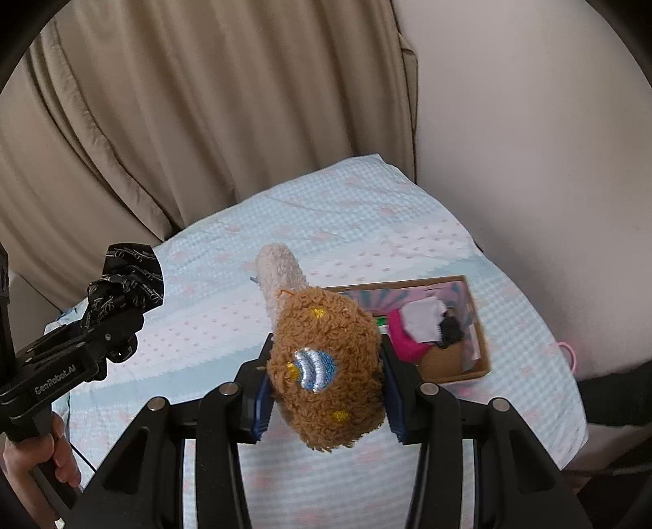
Between point (364, 187) and point (186, 386), what's the distance? Give it in inches.
=> approximately 27.9 inches
depth of point (364, 187)
Give it in inches.
=> approximately 27.8 inches
How far does point (204, 165) sit from point (347, 143)? Give it in inches.
=> approximately 21.0 inches
What distance is point (144, 336) from the camera at? Give it in inches.
=> approximately 22.6 inches
the depth at point (186, 386)? Give it in inches.
=> approximately 17.9 inches
Please determine how far apart point (538, 247) and point (144, 336) are. Give it in inches.
=> approximately 42.5 inches
Checking: how far is point (538, 247) from my camera right now? Give it in inches.
=> approximately 17.4 inches
